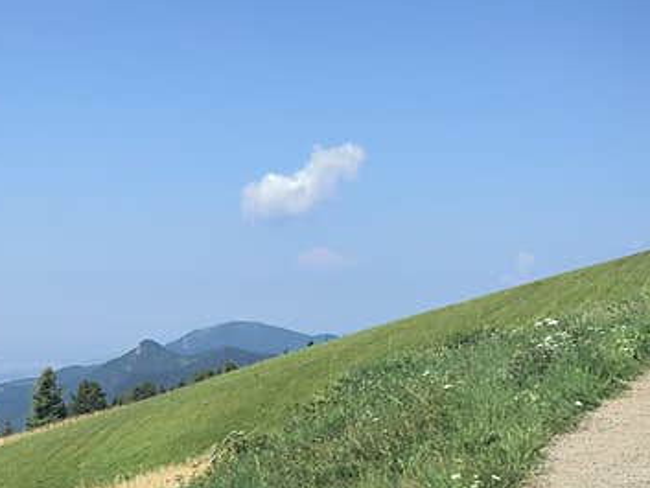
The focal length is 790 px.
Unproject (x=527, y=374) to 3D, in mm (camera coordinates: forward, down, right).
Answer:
(11268, 1889, 2797)

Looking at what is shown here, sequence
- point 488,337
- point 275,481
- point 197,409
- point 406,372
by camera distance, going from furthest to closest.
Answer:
point 197,409
point 488,337
point 406,372
point 275,481

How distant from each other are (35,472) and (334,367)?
15.9 m

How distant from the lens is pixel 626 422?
924cm

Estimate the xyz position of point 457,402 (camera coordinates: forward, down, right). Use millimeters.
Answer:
(10125, 2063, 1654)

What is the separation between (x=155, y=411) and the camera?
142 ft

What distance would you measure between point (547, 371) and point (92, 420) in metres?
41.0

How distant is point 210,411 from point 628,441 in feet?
102

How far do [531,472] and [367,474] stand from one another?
5.38ft

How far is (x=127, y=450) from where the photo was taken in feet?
120

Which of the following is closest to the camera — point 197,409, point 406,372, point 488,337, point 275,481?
point 275,481

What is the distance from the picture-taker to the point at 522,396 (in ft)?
31.8

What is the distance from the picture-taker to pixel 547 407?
933 centimetres

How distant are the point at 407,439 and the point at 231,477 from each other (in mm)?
2367

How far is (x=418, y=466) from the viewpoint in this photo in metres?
7.83

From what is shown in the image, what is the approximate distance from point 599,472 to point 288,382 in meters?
32.6

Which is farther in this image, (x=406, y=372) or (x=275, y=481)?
(x=406, y=372)

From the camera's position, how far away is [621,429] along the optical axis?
896 cm

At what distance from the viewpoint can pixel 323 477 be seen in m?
8.66

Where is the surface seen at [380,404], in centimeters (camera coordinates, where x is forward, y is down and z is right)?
(1173, 244, 79)

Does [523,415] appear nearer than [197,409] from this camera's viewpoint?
Yes

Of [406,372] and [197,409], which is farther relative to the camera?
[197,409]

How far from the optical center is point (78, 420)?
4993 cm
